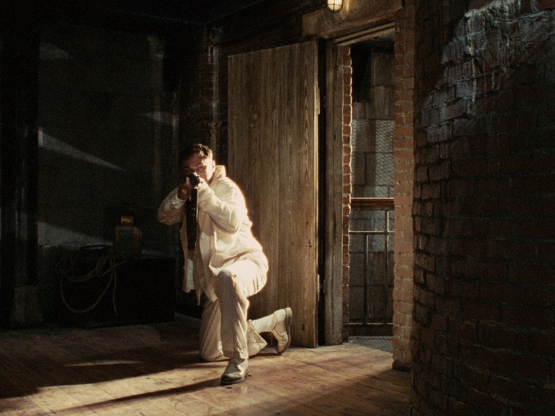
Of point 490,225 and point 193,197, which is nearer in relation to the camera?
point 490,225

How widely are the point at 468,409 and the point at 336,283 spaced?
2.71 m

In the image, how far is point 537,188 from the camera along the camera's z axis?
228cm

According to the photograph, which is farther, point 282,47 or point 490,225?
point 282,47

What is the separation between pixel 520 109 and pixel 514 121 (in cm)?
5

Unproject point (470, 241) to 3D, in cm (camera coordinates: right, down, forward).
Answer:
(77, 13, 252)

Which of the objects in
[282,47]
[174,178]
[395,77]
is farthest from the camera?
[174,178]

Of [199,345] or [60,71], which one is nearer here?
[199,345]

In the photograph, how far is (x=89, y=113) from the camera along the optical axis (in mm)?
6179

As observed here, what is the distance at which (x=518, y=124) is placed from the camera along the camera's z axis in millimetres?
2336

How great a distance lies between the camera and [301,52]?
519 cm

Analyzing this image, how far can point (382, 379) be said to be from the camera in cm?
412

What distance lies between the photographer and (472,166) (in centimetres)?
251

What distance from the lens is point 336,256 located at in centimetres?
522

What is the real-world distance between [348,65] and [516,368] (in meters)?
3.47

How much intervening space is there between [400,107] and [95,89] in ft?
10.8

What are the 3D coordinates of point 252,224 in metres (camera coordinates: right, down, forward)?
(-0.22, 0.15, 5.53)

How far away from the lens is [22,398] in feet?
11.6

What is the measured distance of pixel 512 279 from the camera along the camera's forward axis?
2349 mm

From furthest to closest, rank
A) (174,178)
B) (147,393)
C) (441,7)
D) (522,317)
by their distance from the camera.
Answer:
(174,178) → (147,393) → (441,7) → (522,317)

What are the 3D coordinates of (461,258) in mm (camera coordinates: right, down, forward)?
(750, 207, 2555)

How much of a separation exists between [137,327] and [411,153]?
305 cm

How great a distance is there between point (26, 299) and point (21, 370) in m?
1.67
